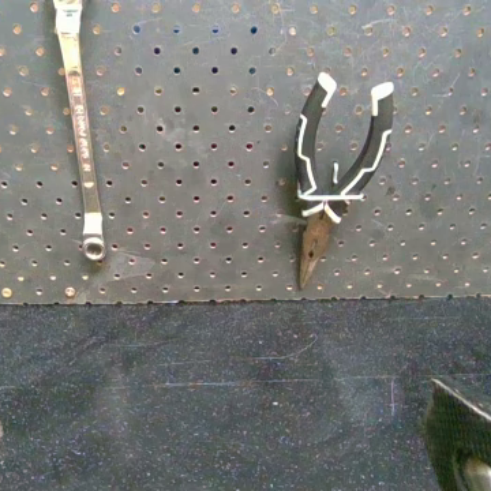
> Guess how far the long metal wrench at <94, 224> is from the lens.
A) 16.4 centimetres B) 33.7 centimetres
B
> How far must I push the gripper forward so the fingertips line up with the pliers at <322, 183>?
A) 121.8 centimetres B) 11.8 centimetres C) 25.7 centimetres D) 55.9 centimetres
C
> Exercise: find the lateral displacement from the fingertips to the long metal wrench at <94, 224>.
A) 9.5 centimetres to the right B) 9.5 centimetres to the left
B
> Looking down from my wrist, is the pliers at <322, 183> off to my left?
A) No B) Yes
A
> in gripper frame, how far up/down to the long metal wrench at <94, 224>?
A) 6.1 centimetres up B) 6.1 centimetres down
B
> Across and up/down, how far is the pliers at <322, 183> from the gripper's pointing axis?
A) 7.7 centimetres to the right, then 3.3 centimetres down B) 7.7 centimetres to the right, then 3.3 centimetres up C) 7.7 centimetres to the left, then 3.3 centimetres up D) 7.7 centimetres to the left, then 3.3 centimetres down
A
